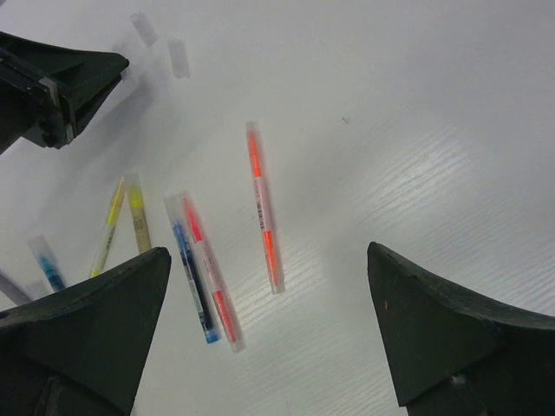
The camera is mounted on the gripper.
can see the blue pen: yes
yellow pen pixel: 135,212
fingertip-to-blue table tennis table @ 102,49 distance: no blue table tennis table in this image
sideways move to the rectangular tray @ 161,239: not visible
